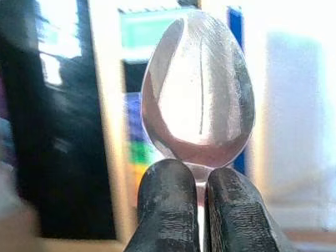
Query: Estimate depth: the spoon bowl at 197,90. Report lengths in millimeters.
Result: ~111 millimeters
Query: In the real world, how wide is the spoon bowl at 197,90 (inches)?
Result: ~1.8 inches
